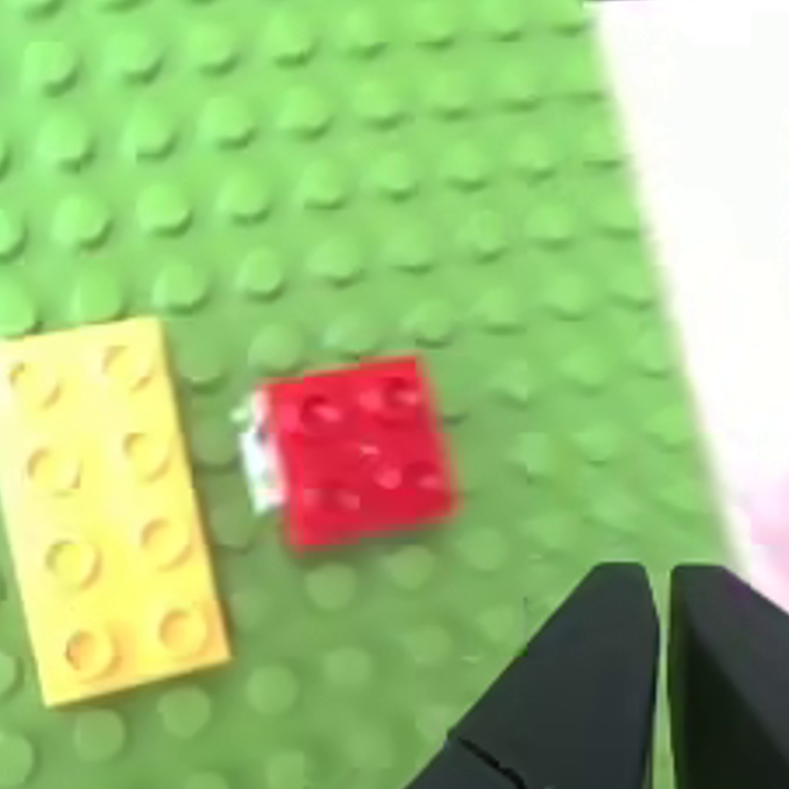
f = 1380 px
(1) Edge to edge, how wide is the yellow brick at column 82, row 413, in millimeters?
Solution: Around 32 millimeters, I'd say.
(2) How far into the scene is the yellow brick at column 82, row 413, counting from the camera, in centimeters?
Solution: Its depth is about 24.8 centimeters.
